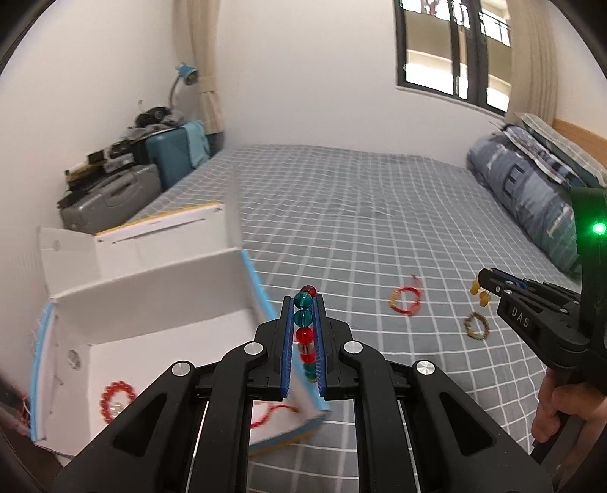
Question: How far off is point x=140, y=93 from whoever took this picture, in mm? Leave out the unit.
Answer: 799

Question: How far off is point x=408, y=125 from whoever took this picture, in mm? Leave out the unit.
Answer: 1018

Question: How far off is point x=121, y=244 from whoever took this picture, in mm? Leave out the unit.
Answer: 425

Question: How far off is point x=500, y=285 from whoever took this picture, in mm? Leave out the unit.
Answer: 148

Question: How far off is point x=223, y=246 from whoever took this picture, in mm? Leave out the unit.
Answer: 516

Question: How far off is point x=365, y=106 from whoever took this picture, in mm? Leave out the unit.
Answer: 1016

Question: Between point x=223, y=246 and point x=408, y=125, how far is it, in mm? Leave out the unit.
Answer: 1106

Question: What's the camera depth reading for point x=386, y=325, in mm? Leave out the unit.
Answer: 346

